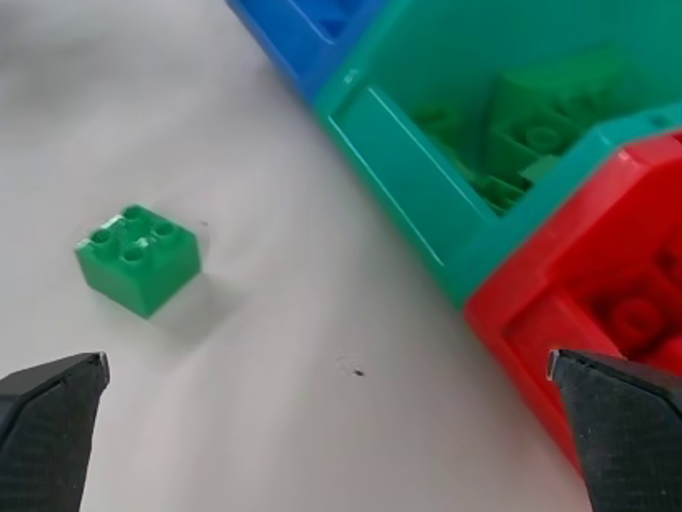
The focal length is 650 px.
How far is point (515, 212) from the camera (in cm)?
19.7
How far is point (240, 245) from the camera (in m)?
0.274
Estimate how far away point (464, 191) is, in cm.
21.8
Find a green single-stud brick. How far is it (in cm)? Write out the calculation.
Location: (136, 258)
Opposite edges: (107, 222), (173, 294)
Size in the image = √((173 - 107)² + (294 - 222)²) = 98 px
Physical size ≈ 3.7 cm
Depth = focal length · physical size / size in the image = 650 · 3.7 / 98 = 24.5 cm
